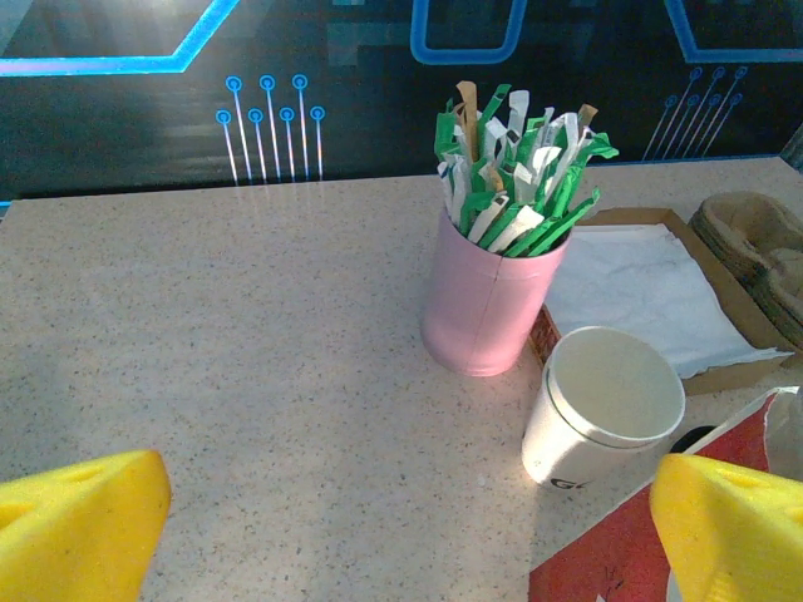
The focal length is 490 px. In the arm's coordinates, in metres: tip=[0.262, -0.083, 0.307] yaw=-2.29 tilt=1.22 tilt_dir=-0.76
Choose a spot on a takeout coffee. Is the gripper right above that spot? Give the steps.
Takeout coffee: pixel (602, 408)
Where the gripper would land: below the picture
Gap right in the picture: about 0.178 m
Gap up in the picture: about 0.163 m
Picture right, in the arm's axes = (cos(yaw), sin(yaw)) = (cos(-2.29), sin(-2.29)) = (-0.659, -0.752)
Picture up, in the arm's axes = (-sin(yaw), cos(yaw)) = (0.752, -0.659)
Move = gap right * picture right + gap up * picture up = 0.178 * (-0.659, -0.752) + 0.163 * (0.752, -0.659) = (0.005, -0.241) m
New position = tip + move = (0.262, -0.083) + (0.005, -0.241) = (0.267, -0.324) m
Distance to move = sqrt(0.005^2 + (-0.241)^2) = 0.241 m
Lined up (within 0.02 m)? 0.241 >= 0.02, so no
